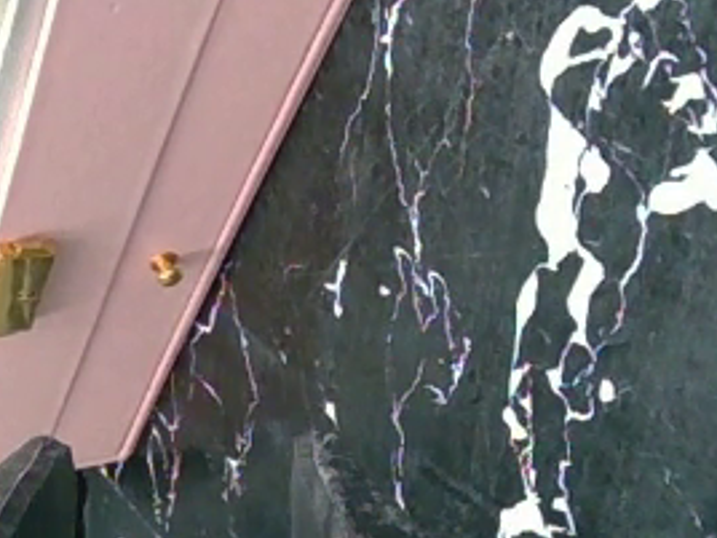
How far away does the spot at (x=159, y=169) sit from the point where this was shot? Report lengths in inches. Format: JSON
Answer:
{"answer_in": 11.9}
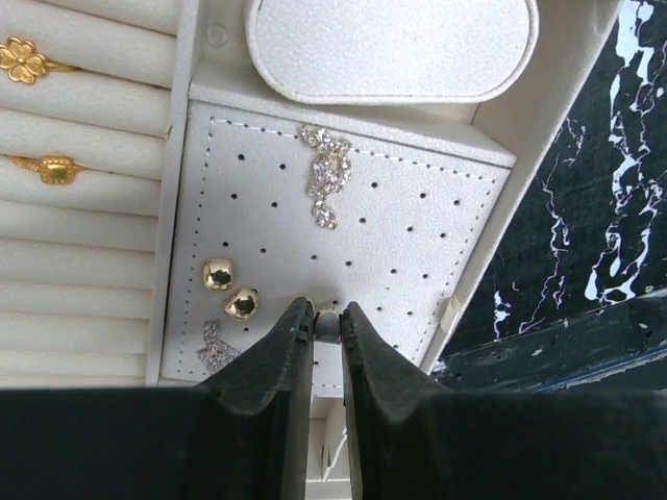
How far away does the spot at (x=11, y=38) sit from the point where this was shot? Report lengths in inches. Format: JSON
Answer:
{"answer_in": 4.2}
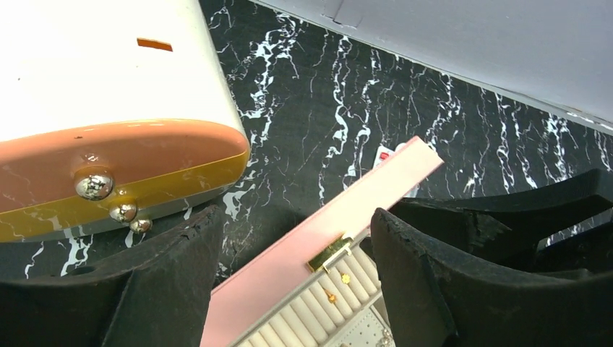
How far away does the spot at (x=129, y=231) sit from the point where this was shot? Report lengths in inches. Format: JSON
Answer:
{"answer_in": 15.0}
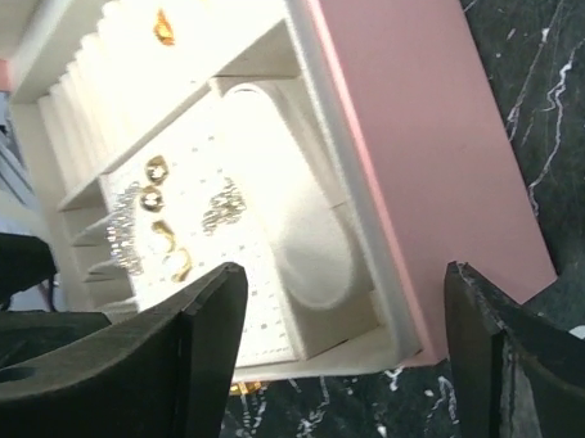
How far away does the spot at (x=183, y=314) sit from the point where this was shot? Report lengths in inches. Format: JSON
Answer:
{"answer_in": 4.2}
